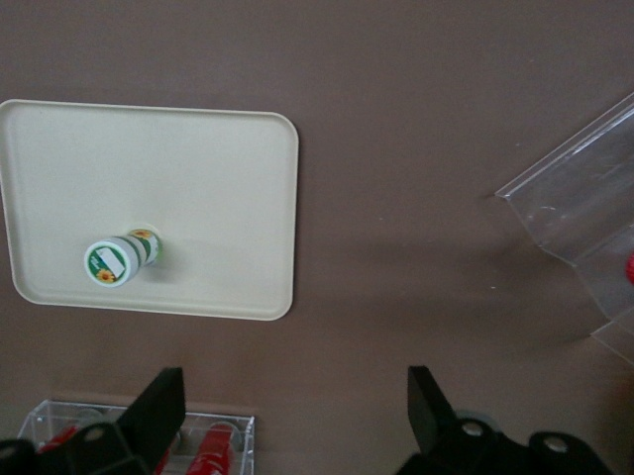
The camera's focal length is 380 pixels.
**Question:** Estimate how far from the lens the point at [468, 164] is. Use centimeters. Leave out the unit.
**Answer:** 46.8

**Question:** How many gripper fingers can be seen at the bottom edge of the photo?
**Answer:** There are two gripper fingers.

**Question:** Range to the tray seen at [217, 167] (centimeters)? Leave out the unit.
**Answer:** 48.3

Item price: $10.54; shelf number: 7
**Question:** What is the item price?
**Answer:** $10.54

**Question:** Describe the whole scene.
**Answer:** A cream tray with rounded corners sits on a brown surface, holding a small white and green container lying on its side. A clear plastic bin with red items is at the lower left, and another clear plastic piece is at the right edge. Black gripper fingers reach in from the bottom.

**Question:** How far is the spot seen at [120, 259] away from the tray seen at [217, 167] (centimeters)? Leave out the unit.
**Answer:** 15.8

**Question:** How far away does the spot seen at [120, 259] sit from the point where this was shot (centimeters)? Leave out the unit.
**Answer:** 42.7

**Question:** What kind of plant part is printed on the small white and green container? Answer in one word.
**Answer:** Flower

